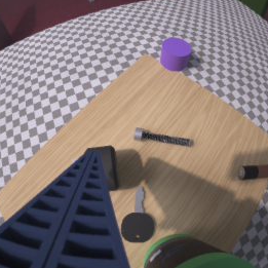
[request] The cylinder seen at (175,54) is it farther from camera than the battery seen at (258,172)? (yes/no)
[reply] yes
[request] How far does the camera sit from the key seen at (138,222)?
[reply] approximately 13.9 cm
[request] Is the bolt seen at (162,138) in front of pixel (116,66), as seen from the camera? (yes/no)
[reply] yes
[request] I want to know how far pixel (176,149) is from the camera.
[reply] approximately 16.7 cm
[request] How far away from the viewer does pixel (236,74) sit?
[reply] approximately 20.6 cm
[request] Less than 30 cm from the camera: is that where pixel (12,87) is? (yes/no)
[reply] yes
